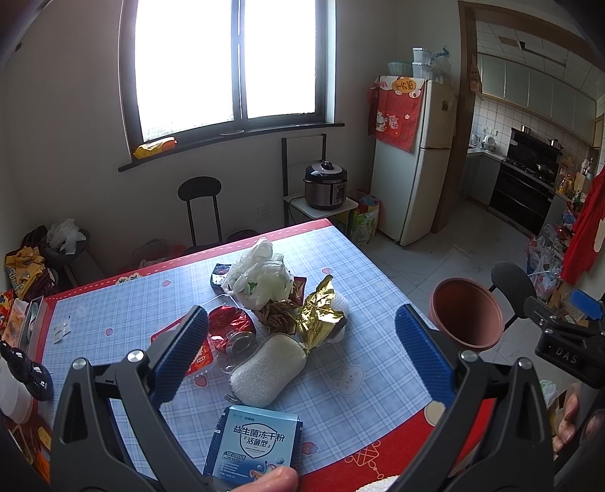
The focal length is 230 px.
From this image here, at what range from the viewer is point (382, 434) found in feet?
0.91

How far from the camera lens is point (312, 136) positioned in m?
1.57

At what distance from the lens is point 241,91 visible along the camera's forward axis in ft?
4.04

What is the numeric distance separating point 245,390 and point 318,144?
1.65 meters

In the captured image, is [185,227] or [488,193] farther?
[488,193]

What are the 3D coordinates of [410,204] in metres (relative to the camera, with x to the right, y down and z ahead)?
(0.835, -0.302, 1.647)

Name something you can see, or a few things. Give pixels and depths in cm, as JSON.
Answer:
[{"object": "crushed red can", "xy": [230, 327], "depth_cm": 43.3}, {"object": "gold foil wrapper", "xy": [321, 315], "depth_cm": 40.0}, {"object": "blue packet", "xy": [256, 440], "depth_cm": 25.4}, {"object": "white plastic bag", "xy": [261, 278], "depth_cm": 40.9}, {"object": "white sponge", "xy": [267, 369], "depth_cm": 36.2}]

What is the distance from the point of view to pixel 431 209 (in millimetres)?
1833

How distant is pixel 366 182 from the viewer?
6.847 ft

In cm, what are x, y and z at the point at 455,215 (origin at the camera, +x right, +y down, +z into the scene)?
(185.9, -33.9, 239.3)

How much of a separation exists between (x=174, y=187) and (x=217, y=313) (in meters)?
1.07

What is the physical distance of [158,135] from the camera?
1097mm

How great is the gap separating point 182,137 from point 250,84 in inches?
22.43

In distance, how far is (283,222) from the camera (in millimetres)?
1841

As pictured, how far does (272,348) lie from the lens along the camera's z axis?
39.0 centimetres

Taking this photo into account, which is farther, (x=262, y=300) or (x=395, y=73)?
(x=395, y=73)

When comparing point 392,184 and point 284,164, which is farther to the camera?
point 392,184

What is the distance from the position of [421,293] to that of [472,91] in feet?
5.75
